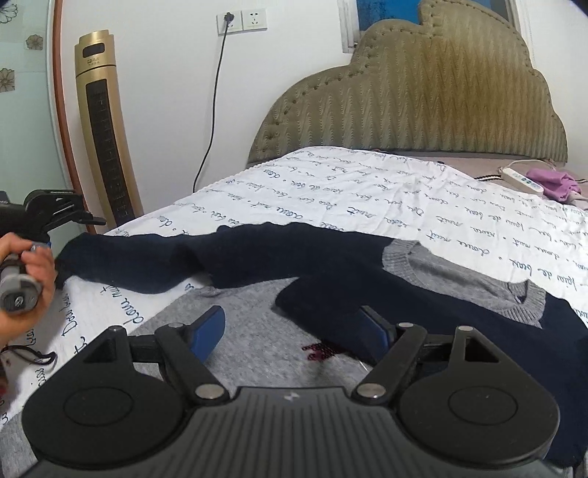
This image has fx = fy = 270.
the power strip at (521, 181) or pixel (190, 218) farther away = power strip at (521, 181)
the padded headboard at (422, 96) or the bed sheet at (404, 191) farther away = padded headboard
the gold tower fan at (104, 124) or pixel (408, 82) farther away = pixel (408, 82)
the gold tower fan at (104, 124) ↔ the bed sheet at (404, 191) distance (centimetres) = 78.1
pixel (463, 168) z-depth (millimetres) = 839
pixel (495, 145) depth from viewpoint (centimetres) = 101.5
